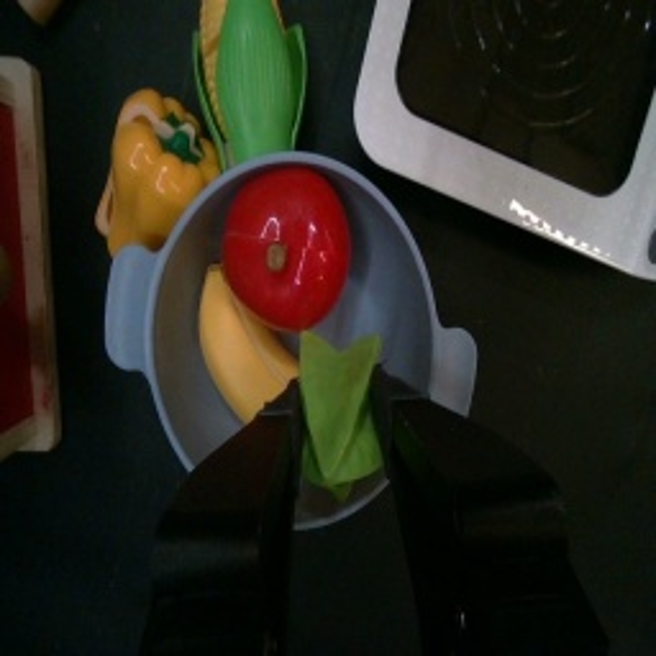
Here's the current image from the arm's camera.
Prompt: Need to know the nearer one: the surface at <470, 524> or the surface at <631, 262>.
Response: In this photo, of the surface at <470, 524> and the surface at <631, 262>, the one closer to the camera is the surface at <470, 524>.

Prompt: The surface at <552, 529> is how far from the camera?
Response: The camera depth at the surface at <552, 529> is 7.1 centimetres.

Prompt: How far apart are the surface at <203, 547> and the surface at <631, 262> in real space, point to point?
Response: Taking depth into account, the surface at <203, 547> and the surface at <631, 262> are 22.2 centimetres apart.

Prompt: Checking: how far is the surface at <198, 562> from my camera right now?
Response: In camera coordinates, the surface at <198, 562> has a depth of 6.9 centimetres.

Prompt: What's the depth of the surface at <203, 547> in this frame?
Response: The camera sees the surface at <203, 547> at a depth of 6.9 centimetres.

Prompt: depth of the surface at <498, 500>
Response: From the viewpoint of this photo, the surface at <498, 500> is 7.2 centimetres away.

